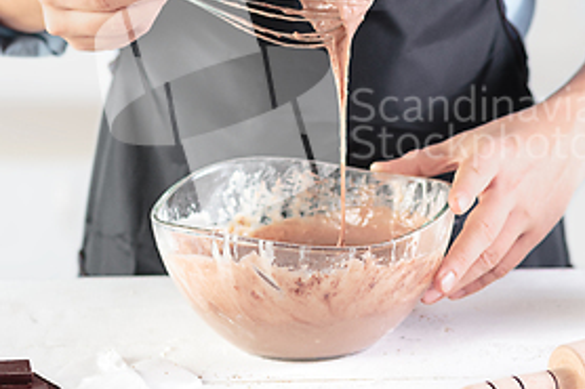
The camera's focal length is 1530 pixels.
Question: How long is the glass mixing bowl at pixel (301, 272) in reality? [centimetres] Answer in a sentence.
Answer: I'd say 19.2 centimeters.

